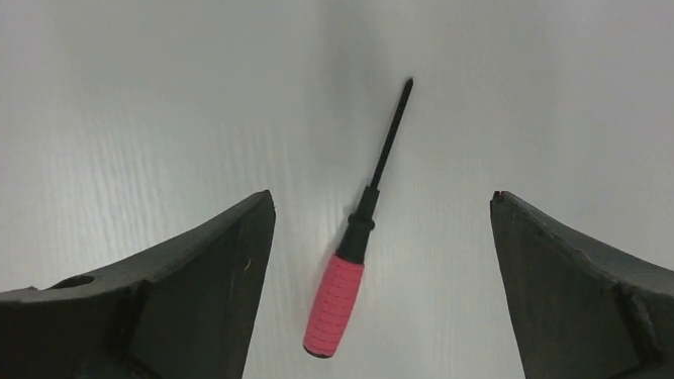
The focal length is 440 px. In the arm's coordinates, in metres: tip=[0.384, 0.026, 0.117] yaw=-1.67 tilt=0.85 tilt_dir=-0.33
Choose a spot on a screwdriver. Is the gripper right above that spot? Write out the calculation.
Screwdriver: at (342, 277)
Spot straight below the gripper: (338, 168)
Gap right in the image ≈ -0.001 m
Gap up in the image ≈ -0.060 m
Image right, in the arm's axes = (cos(yaw), sin(yaw)) = (cos(-1.67), sin(-1.67)) = (-0.099, -0.995)
Image up, in the arm's axes = (-sin(yaw), cos(yaw)) = (0.995, -0.099)
Move = gap right × image right + gap up × image up = -0.001 × (-0.099, -0.995) + (-0.060) × (0.995, -0.099) = (-0.060, 0.007) m
New position = tip + move = (0.384, 0.026) + (-0.060, 0.007) = (0.324, 0.033) m
Distance to move = √((-0.060)² + 0.007²) = 0.060 m
Lined up (within 0.02 m)? 0.060 ≥ 0.02, so no
